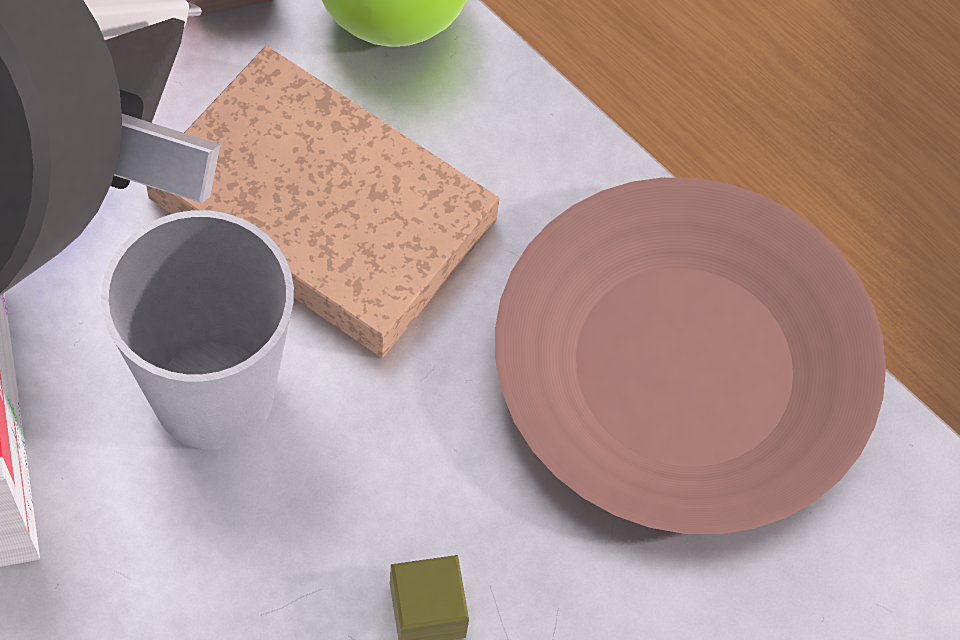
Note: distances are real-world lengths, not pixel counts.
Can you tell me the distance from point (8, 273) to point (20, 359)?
0.499 metres

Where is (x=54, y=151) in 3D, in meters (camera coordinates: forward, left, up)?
(0.381, 0.082, 0.032)

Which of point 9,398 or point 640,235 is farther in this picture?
point 640,235

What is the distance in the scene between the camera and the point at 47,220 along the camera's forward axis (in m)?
0.387

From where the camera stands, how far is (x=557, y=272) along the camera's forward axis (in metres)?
0.893

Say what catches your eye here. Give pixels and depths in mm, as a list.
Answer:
- cube (429,599): 808 mm
- box (338,198): 893 mm

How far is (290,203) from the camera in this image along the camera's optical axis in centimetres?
89.0

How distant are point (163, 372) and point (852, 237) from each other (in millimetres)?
1344

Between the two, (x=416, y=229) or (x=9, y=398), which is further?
(x=416, y=229)

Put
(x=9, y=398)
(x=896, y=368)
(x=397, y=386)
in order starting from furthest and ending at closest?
(x=896, y=368) > (x=397, y=386) > (x=9, y=398)

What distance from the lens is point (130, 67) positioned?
440mm

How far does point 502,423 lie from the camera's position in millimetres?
875

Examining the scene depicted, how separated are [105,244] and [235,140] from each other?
0.076m

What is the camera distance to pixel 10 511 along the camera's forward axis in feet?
2.560

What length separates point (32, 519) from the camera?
2.727 ft

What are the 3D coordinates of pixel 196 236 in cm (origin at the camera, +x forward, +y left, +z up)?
(81.1, 11.6, 3.4)

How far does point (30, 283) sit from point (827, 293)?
0.358 metres

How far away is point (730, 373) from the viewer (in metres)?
0.887
